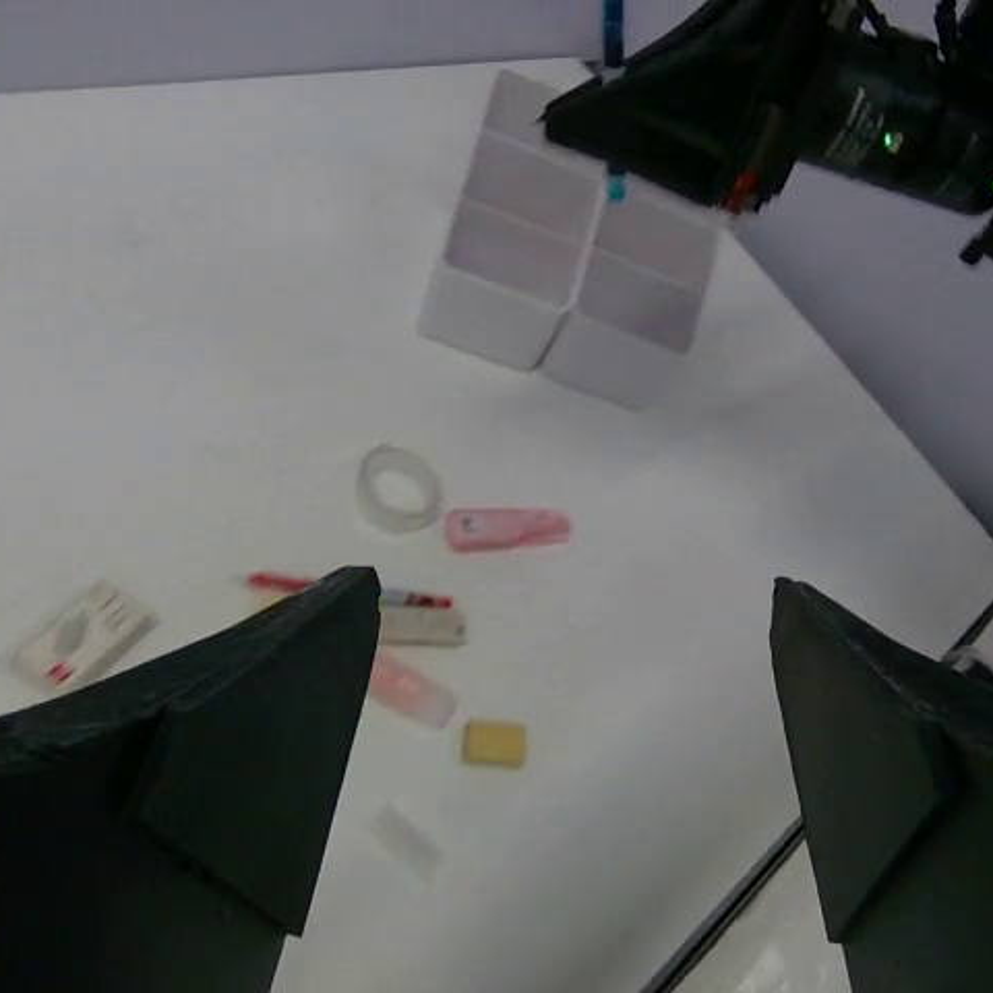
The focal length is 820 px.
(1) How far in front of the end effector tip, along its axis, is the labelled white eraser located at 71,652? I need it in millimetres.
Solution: Still 103 mm.
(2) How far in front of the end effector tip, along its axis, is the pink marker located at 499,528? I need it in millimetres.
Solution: Still 236 mm.
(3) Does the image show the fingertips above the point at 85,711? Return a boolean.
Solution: True.
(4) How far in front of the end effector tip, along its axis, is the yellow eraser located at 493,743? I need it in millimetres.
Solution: Still 100 mm.
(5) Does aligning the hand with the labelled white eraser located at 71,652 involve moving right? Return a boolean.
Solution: False
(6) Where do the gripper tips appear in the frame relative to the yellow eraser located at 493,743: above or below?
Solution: The gripper tips appear above the yellow eraser located at 493,743 in the frame.
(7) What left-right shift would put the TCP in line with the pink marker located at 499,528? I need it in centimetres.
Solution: That's 6.2 cm left.
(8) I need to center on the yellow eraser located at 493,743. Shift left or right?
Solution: Confirmed: left.
